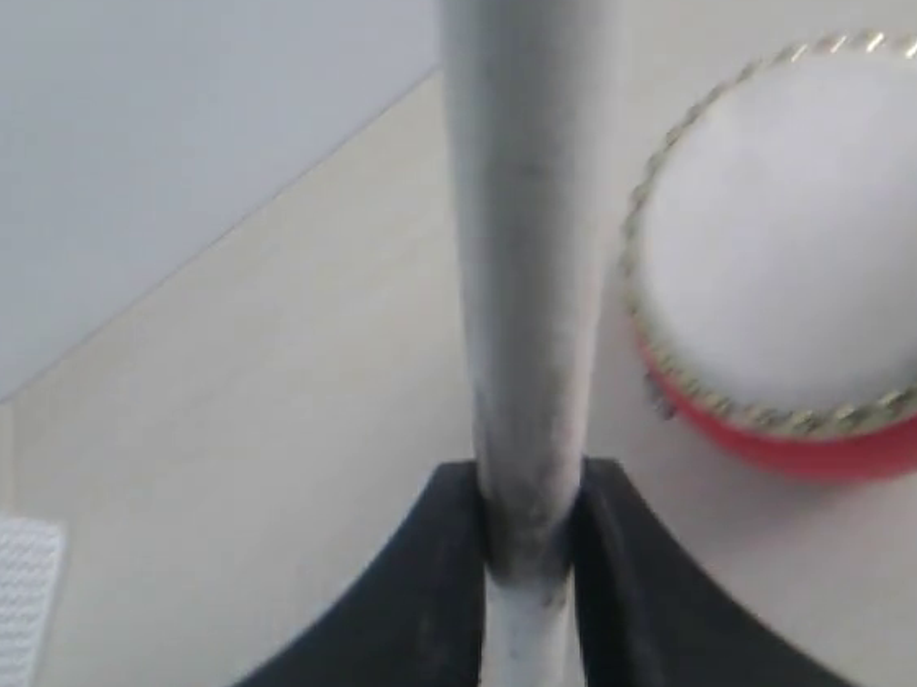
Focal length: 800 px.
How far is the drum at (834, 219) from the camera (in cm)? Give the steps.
Real span ~ 14.2 cm
Edge pixels: (834, 36), (834, 476)
Span in pixels = 476 - 36 = 440 px
Distance = focal length * real span / span in pixels = 800 * 14.2 / 440 = 25.8 cm
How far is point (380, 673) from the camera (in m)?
0.07
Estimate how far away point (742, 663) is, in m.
0.07
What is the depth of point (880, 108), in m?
0.24
